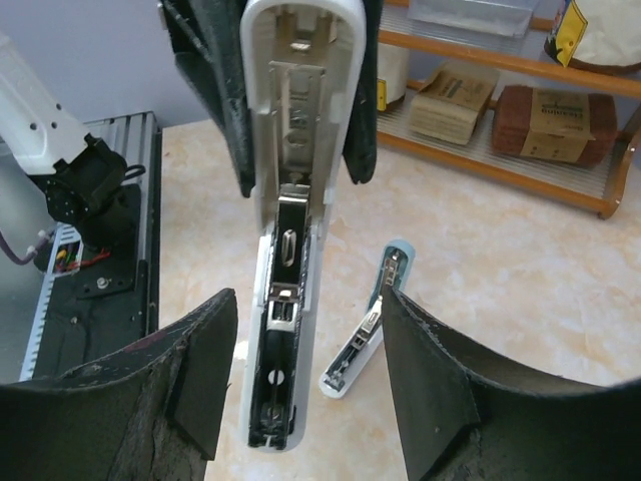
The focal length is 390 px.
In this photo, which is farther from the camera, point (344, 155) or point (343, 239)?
point (343, 239)

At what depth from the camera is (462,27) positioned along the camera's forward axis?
0.56 metres

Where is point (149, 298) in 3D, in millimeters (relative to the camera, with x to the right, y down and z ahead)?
(-212, 67, 485)

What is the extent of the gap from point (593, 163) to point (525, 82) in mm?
171

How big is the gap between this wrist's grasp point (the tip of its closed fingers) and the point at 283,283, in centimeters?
1.4

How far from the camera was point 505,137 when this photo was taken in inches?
22.24

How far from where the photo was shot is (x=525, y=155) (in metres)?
0.58

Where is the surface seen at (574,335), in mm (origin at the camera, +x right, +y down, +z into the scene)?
(276, 99, 423)

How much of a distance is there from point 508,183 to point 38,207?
70.9 centimetres

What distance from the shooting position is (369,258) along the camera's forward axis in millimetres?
502

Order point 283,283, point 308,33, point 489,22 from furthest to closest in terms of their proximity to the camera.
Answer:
1. point 489,22
2. point 283,283
3. point 308,33

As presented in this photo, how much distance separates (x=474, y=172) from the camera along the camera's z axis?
1.936ft

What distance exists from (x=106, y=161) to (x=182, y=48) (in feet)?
1.19

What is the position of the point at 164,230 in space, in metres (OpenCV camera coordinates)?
(-0.220, -0.018, 0.553)

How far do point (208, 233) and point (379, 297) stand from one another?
0.26 metres

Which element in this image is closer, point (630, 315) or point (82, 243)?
point (630, 315)

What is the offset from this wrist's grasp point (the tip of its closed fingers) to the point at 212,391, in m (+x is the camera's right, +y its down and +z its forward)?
(-0.027, 0.021, -0.039)

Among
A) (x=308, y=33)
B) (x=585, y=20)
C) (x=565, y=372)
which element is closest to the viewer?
(x=308, y=33)

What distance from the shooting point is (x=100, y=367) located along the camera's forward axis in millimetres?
77

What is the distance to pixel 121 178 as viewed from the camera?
0.48 m

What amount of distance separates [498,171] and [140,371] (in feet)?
1.87

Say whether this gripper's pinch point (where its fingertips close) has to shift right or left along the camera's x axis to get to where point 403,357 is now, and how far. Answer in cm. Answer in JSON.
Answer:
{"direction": "right", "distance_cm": 2.8}

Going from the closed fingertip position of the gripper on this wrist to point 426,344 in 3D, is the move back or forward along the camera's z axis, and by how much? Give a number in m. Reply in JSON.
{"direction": "back", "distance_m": 0.056}

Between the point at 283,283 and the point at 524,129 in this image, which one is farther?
the point at 524,129

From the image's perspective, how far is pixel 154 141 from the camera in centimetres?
69.6

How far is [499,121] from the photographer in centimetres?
55.6

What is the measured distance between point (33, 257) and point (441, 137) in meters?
0.61
